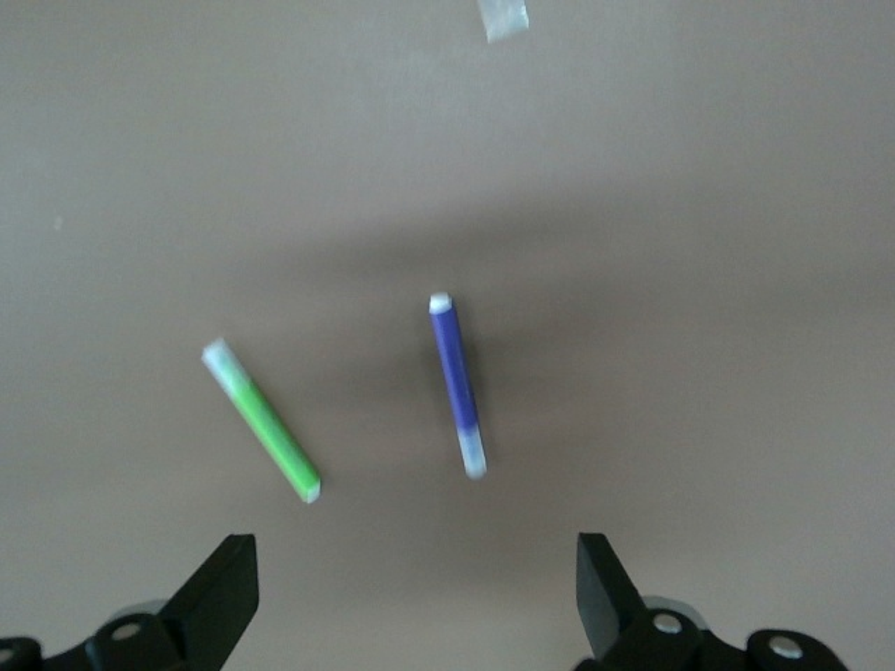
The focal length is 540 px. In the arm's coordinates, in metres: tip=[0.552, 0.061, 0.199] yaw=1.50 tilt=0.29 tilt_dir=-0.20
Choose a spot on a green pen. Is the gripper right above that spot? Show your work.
Green pen: pixel (218, 357)
Spot straight below the gripper: (445, 324)
Gap right in the picture: about -0.157 m
Gap up in the picture: about -0.024 m
Picture right, in the arm's axes = (cos(yaw), sin(yaw)) = (cos(1.50), sin(1.50)) = (0.071, 0.997)
Picture up, in the arm's axes = (-sin(yaw), cos(yaw)) = (-0.997, 0.071)
Move = gap right * picture right + gap up * picture up = -0.157 * (0.071, 0.997) + (-0.024) * (-0.997, 0.071) = (0.013, -0.158) m
New position = tip + move = (0.552, 0.061) + (0.013, -0.158) = (0.565, -0.097) m
Distance to move = sqrt(0.013^2 + (-0.158)^2) = 0.159 m
Lined up (within 0.02 m)? 0.159 >= 0.02, so no
